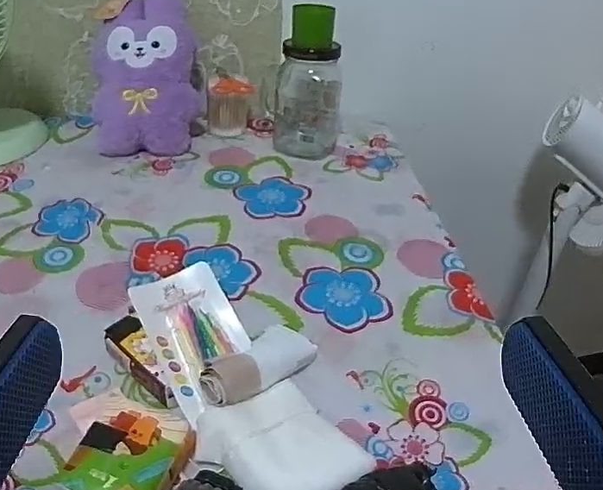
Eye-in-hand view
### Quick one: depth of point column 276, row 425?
31.0 centimetres

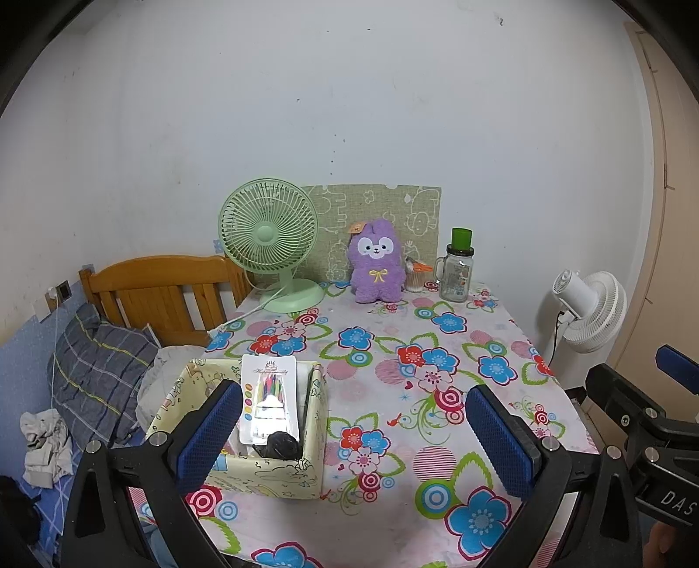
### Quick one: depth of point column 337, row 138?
61.4 centimetres

